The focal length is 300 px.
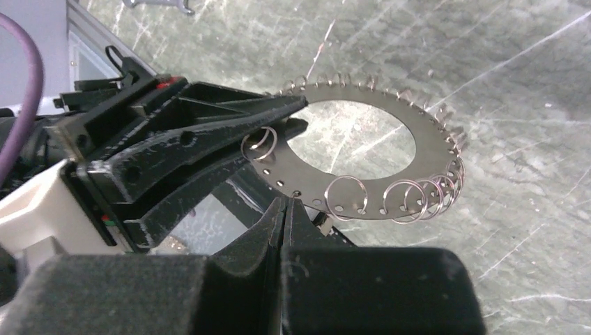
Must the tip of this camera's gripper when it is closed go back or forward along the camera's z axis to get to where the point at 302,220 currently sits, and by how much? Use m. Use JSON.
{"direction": "back", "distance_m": 0.044}

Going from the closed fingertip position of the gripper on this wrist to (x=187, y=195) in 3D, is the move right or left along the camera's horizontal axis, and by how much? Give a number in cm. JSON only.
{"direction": "left", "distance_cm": 5.8}

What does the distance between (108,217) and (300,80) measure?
0.894ft

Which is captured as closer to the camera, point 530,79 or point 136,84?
point 136,84

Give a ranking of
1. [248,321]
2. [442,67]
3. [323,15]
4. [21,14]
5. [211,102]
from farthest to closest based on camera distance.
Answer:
1. [21,14]
2. [323,15]
3. [442,67]
4. [211,102]
5. [248,321]

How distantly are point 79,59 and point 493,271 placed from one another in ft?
2.641

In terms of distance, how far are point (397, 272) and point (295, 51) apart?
0.360 meters

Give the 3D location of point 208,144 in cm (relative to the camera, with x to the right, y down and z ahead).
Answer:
(-5.2, -1.2, 16.8)

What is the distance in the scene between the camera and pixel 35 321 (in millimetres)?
29

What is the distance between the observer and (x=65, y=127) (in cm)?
12.8

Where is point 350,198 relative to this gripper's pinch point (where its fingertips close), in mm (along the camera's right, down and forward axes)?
(34, 0, 25)

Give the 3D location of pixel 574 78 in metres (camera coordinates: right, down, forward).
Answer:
(0.216, -0.069, 0.237)

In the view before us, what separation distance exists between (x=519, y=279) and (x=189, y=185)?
13.10 inches

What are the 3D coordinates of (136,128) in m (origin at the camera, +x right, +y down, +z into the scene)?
(-0.084, -0.019, 0.155)

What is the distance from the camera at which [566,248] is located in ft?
0.900

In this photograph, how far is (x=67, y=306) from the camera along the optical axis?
3.0cm

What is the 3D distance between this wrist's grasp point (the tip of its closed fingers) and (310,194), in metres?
0.028

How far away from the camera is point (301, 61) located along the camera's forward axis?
359 millimetres

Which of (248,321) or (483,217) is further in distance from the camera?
(483,217)

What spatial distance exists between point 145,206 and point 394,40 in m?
0.267

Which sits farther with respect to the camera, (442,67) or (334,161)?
(334,161)

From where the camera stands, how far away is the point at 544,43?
0.786 feet

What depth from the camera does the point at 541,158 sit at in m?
0.264

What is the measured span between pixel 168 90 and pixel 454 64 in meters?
0.246

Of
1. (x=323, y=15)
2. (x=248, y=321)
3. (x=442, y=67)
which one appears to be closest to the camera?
(x=248, y=321)

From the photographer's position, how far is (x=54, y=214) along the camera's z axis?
0.422 ft

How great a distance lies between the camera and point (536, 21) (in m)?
0.238
